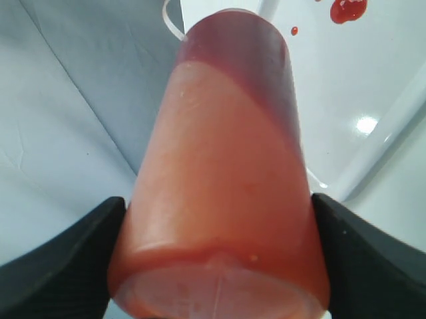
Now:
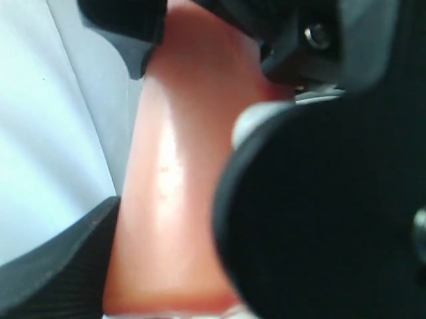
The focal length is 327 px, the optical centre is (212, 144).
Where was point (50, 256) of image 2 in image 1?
on the gripper
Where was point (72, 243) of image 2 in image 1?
on the gripper
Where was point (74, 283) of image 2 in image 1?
on the gripper
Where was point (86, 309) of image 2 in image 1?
on the gripper
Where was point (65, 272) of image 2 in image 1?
on the gripper
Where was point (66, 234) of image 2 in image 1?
on the gripper
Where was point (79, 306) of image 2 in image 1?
on the gripper
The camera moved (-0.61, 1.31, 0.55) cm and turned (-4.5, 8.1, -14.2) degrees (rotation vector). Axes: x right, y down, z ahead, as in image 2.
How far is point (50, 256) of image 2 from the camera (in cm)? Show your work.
In image 1: it moves with the camera, so can't triangulate
Estimated depth ~ 7.7 cm
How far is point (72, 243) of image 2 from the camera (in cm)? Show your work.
In image 1: it moves with the camera, so can't triangulate
Estimated depth ~ 8.3 cm
